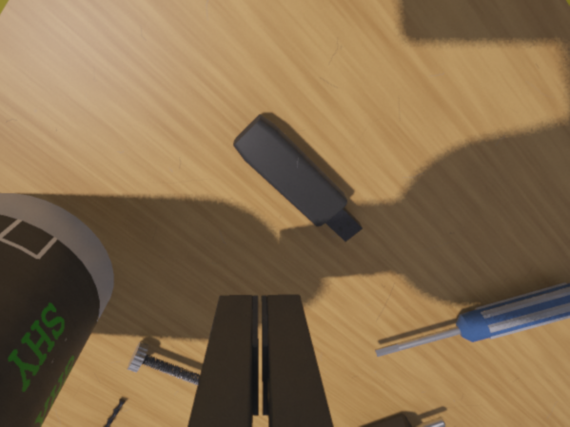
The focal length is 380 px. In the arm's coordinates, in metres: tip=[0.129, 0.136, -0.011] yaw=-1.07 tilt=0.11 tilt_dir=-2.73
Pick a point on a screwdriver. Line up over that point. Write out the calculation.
Screwdriver: pixel (501, 318)
Where the gripper would land: (260, 252)
Gap right in the picture ~ 0.096 m
Gap up in the picture ~ -0.025 m
Picture right, in the arm's axes = (cos(yaw), sin(yaw)) = (cos(-1.07), sin(-1.07)) = (0.480, -0.877)
Picture up, in the arm's axes = (-sin(yaw), cos(yaw)) = (0.877, 0.480)
Move = gap right * picture right + gap up * picture up = 0.096 * (0.480, -0.877) + (-0.025) * (0.877, 0.480) = (0.024, -0.096) m
Goal = tip + move = (0.129, 0.136) + (0.024, -0.096) = (0.153, 0.040) m
Distance to move = sqrt(0.024**2 + (-0.096)**2) = 0.099 m
Already lined up (within 0.02 m)? 0.099 >= 0.02, so no
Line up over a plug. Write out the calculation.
Plug: pixel (295, 177)
Where the gripper would land: (260, 252)
Gap right in the picture ~ 0.012 m
Gap up in the picture ~ 0.036 m
Picture right, in the arm's axes = (cos(yaw), sin(yaw)) = (cos(-1.07), sin(-1.07)) = (0.480, -0.877)
Picture up, in the arm's axes = (-sin(yaw), cos(yaw)) = (0.877, 0.480)
Move = gap right * picture right + gap up * picture up = 0.012 * (0.480, -0.877) + 0.036 * (0.877, 0.480) = (0.037, 0.007) m
Goal = tip + move = (0.129, 0.136) + (0.037, 0.007) = (0.166, 0.143) m
Distance to move = sqrt(0.037**2 + 0.007**2) = 0.038 m
Already lined up (within 0.02 m)? 0.038 >= 0.02, so no
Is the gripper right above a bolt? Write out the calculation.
Bolt: pixel (159, 364)
Where the gripper would land: (260, 252)
Gap right in the picture ~ -0.045 m
Gap up in the picture ~ -0.054 m
Picture right, in the arm's axes = (cos(yaw), sin(yaw)) = (cos(-1.07), sin(-1.07)) = (0.480, -0.877)
Picture up, in the arm's axes = (-sin(yaw), cos(yaw)) = (0.877, 0.480)
Move = gap right * picture right + gap up * picture up = -0.045 * (0.480, -0.877) + (-0.054) * (0.877, 0.480) = (-0.069, 0.014) m
Goal = tip + move = (0.129, 0.136) + (-0.069, 0.014) = (0.060, 0.150) m
Distance to move = sqrt((-0.069)**2 + 0.014**2) = 0.070 m
Lined up (within 0.02 m)? 0.070 >= 0.02, so no
